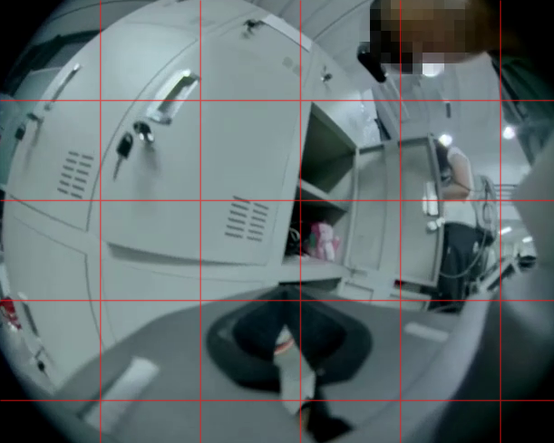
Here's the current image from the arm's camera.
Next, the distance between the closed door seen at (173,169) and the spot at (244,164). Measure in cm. About 10.6 cm apart.
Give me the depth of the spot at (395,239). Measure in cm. I'd say 28.4 cm.
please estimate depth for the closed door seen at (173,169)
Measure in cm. 15.8 cm or so.
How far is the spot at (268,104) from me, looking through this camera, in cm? Approximately 22.2 cm.
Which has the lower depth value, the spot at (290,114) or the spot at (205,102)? the spot at (205,102)
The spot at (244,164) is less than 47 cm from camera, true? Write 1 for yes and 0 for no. 1
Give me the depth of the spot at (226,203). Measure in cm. It's 20.0 cm away.
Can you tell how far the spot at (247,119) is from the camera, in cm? It's 20.5 cm away.
